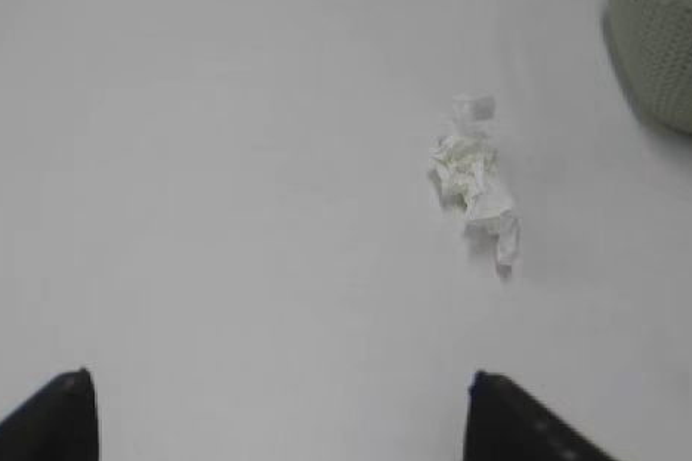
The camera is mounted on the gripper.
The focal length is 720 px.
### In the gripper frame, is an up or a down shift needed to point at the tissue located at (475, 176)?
down

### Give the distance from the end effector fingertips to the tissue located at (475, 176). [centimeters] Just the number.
29.5

